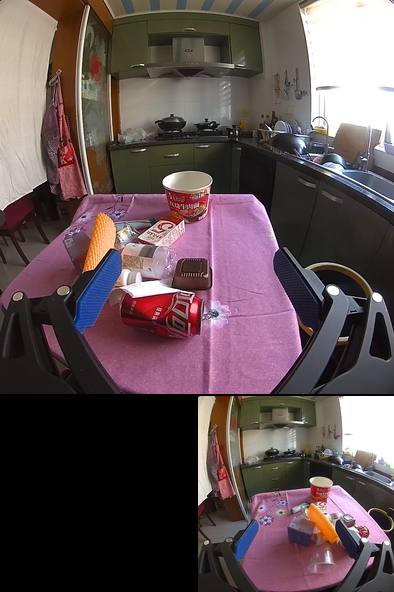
### which one closer to camera, the spot at pixel (336, 504) or the purple box at (300, 533)?
purple box at (300, 533)

### does the camera sit more than 50 cm from the purple tablecloth at (270, 569)
True or false?
false

### I'd like the distance from the camera to the spot at pixel (352, 531). Use cm.
7.6

### Next, the distance between the red noodle bowl at (321, 488) and the purple box at (300, 533). Use cm.
28.1

### Which has the larger depth value, the red noodle bowl at (321, 488) or the spot at pixel (352, 449)?
spot at pixel (352, 449)

### If I'm looking through this camera, how far away is the spot at pixel (238, 505) (cm)?
119.0

### Which is further into the scene, the spot at pixel (272, 471) or the spot at pixel (300, 443)?
spot at pixel (300, 443)

### How far is the spot at pixel (301, 524) from me, looking through this camera (cm)?
27.7

